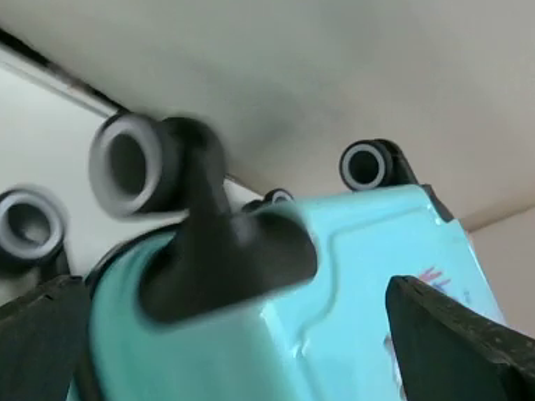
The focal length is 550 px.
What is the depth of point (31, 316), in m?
0.114
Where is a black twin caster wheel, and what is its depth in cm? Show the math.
Location: (17, 238)
Endpoints: (18, 189), (18, 275)
Apparent size = 275 - 189 = 86 px
Real size ~ 5.9 cm
Distance = focal length * real size / apparent size = 550 * 5.9 / 86 = 37.7 cm
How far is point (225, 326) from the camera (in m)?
0.231
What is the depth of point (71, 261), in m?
0.438
